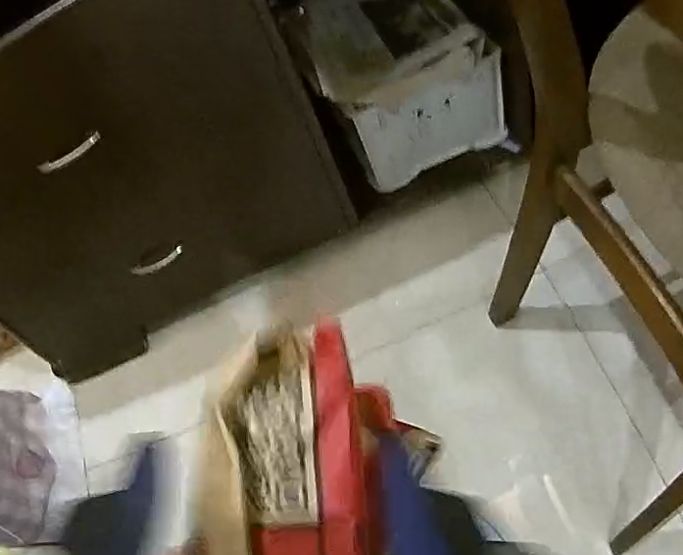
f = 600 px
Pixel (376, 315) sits 92 cm from the camera.
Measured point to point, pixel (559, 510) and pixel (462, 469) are 14 cm apart.
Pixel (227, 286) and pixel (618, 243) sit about 63 cm from each other.
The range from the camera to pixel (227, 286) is 97 cm.
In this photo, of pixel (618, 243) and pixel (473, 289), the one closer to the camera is pixel (618, 243).
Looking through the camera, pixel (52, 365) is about 97 cm away.
